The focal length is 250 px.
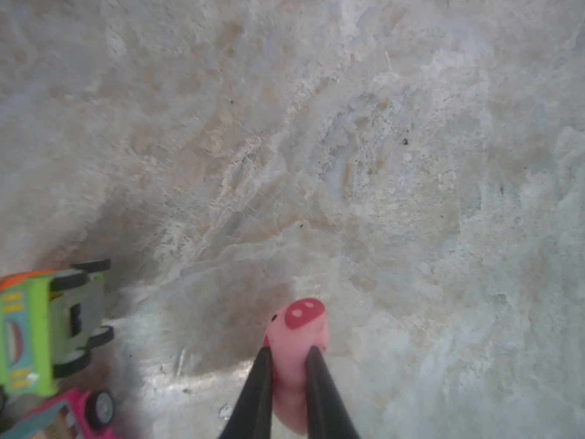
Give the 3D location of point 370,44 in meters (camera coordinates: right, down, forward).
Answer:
(0.044, -0.093, 0.141)

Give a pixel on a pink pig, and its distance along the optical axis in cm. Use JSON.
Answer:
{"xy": [297, 330], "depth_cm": 8.6}

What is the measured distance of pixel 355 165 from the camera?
139mm

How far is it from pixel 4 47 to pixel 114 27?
4.2 centimetres

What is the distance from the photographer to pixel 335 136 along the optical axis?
13.6cm

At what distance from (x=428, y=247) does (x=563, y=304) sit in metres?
0.12

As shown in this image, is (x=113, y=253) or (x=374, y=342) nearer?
(x=113, y=253)

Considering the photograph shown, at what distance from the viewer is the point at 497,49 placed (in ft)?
0.54

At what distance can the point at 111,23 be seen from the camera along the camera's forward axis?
108 mm

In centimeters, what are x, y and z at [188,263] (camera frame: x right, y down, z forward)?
(-4.9, 1.9, 11.6)

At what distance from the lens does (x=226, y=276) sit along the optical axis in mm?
121

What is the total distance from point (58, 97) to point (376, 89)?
0.15 m

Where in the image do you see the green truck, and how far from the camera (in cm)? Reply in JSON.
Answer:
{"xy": [14, 334], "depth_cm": 6.3}

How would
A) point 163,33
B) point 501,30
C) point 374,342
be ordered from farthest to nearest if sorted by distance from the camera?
point 501,30 → point 374,342 → point 163,33

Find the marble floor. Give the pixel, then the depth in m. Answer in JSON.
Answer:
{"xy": [374, 152], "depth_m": 0.142}

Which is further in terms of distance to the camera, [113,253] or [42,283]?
[113,253]

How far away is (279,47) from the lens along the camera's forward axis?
5.01 inches

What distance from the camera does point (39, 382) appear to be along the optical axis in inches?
2.56

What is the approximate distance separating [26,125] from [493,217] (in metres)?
0.25

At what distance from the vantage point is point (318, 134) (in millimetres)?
133
